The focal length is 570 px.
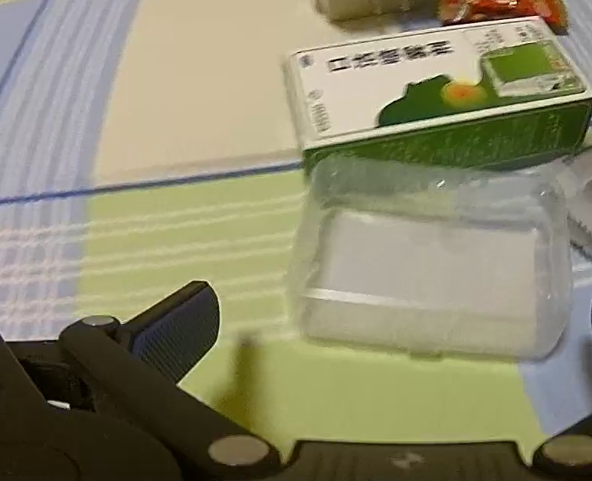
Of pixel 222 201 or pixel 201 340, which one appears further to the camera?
pixel 222 201

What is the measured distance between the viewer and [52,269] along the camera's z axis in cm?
21.0

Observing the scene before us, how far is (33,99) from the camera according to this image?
0.267m

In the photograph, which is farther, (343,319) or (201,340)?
(343,319)

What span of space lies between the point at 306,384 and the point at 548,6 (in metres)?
0.220

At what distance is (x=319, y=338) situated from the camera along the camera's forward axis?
7.22 inches

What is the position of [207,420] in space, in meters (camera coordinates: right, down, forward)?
(-0.013, 0.024, 0.075)

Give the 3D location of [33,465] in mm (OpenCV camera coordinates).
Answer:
(-33, 28, 61)

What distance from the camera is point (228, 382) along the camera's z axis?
179 mm

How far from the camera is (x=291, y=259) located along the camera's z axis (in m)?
0.202

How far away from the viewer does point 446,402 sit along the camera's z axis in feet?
0.543

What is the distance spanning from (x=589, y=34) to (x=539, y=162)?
10.2 cm

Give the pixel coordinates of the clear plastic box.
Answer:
[432, 267]

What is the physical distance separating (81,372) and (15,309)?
13.1 cm

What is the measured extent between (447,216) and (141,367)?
5.64 inches

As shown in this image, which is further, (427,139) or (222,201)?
(222,201)

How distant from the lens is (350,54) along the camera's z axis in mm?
213

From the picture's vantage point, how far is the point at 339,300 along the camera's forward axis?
0.623 ft
